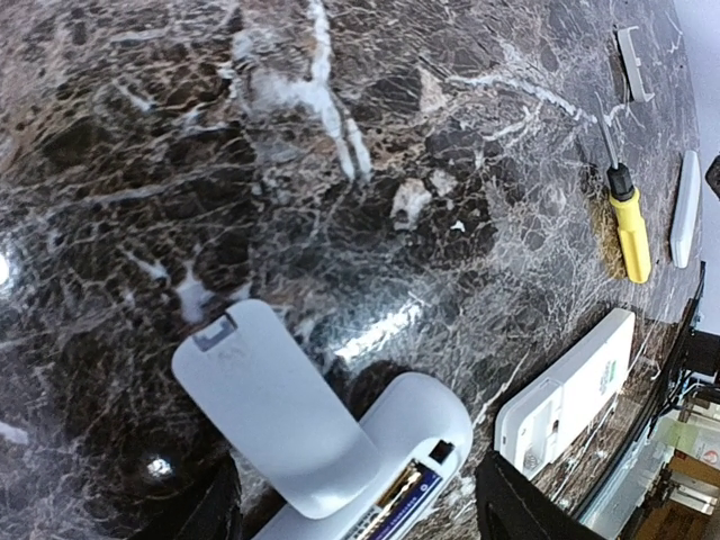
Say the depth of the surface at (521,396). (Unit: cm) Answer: About 15.7 cm.
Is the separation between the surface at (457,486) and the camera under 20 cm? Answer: Yep.
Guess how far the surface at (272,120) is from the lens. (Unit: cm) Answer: About 8.7 cm.
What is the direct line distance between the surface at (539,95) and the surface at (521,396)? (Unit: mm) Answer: About 134 mm.
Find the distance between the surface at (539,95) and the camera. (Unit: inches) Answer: About 5.6 in.
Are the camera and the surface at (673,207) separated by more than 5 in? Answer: Yep.
